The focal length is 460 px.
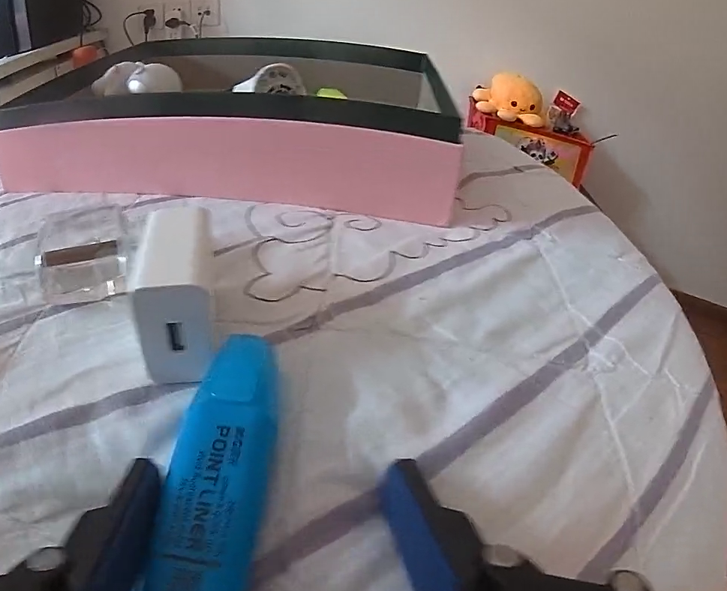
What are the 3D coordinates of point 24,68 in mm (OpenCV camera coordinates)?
(-757, -584, 787)

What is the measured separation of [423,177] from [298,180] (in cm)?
6.3

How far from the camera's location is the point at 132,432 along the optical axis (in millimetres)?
117

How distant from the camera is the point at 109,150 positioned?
221 mm

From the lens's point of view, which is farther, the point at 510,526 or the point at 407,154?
the point at 407,154

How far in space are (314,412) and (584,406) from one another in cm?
9.6

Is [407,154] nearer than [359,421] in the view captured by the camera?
No

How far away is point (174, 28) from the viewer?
1.121 metres

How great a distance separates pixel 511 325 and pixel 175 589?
149mm

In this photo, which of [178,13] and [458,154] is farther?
[178,13]

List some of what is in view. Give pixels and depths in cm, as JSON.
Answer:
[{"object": "highlighter", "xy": [215, 499], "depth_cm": 9.5}]

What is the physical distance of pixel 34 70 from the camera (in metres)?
0.838

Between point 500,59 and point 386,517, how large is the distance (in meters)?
1.381

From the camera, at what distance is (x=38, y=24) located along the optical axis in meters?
0.828

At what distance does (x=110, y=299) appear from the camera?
0.162 metres

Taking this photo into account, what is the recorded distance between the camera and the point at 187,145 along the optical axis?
0.724 feet

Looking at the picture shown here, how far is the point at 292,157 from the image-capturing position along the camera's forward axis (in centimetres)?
22.3

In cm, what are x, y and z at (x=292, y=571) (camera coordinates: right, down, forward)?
(-1.4, 6.4, 9.3)
